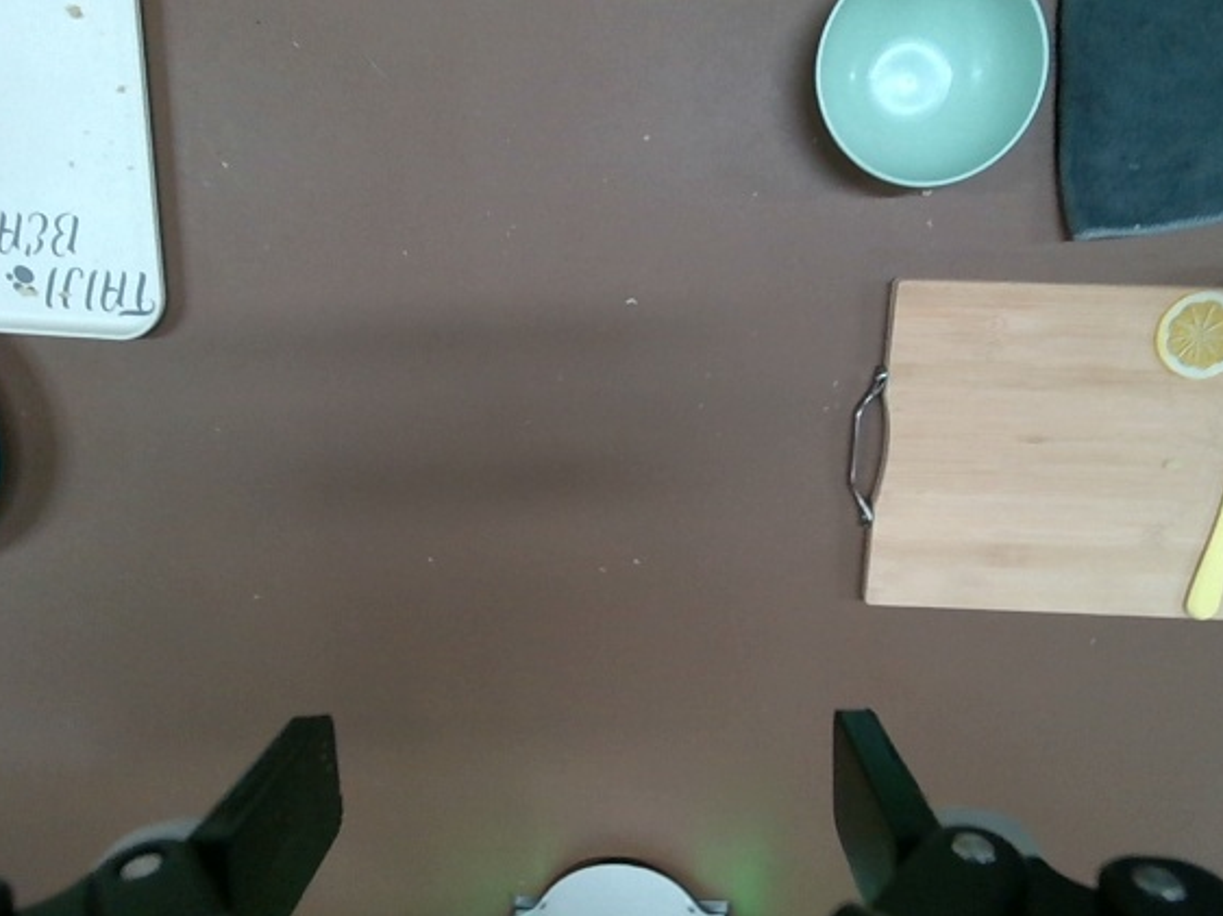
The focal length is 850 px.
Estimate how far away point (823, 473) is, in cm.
60.4
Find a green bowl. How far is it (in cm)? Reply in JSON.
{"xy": [934, 44], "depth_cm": 52.0}
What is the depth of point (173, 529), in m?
0.640
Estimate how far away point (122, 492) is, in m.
0.634
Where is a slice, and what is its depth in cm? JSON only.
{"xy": [1206, 329], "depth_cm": 55.4}
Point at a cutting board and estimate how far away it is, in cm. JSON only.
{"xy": [1056, 468], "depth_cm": 58.7}
